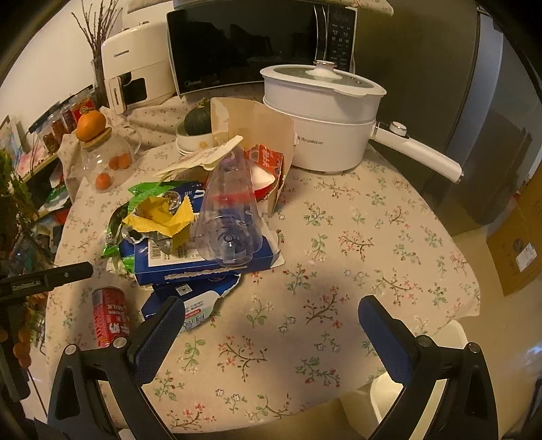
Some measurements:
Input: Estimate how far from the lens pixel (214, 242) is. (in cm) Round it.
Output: 20 cm.
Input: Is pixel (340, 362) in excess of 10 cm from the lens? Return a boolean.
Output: True
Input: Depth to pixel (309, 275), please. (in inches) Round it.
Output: 10 in.
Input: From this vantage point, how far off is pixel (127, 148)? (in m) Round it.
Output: 0.39 m.
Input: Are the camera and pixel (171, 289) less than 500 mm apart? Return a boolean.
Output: True
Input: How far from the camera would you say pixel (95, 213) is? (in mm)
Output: 324 mm.
